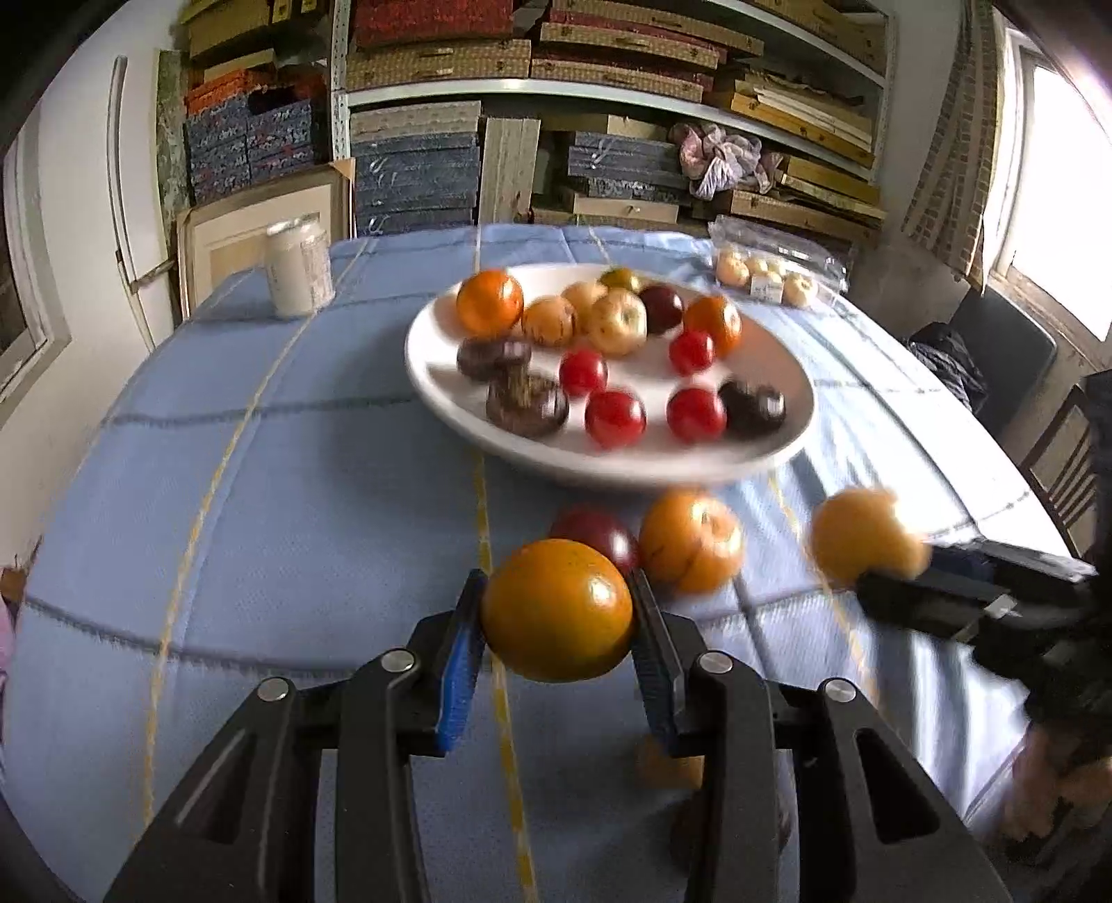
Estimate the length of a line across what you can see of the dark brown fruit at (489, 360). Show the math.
Actual size ≈ 4.0 cm
Endpoints: (456, 360), (529, 360)
Apparent size = 529 - 456 = 73 px
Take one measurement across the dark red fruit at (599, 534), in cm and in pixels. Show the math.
Actual size ≈ 3.2 cm
Endpoints: (558, 514), (639, 554)
Apparent size = √((639 - 558)² + (554 - 514)²) = 90 px
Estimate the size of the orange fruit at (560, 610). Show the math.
Actual size ≈ 3.6 cm
Endpoints: (480, 610), (632, 610)
Apparent size = 632 - 480 = 152 px
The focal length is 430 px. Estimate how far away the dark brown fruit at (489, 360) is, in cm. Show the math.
Distance from the camera = focal length · actual size / apparent size = 430 · 4.0 / 73 = 23.6 cm
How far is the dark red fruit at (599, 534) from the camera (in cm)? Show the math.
Distance from the camera = focal length · actual size / apparent size = 430 · 3.2 / 90 = 15.3 cm
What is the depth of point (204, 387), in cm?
24.2
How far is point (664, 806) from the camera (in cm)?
10.8
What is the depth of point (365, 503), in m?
0.19
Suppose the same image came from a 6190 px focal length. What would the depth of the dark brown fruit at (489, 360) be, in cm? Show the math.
Distance from the camera = focal length · actual size / apparent size = 6190 · 4.0 / 73 = 339.2 cm
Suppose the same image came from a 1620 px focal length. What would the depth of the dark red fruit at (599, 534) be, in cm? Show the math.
Distance from the camera = focal length · actual size / apparent size = 1620 · 3.2 / 90 = 57.6 cm
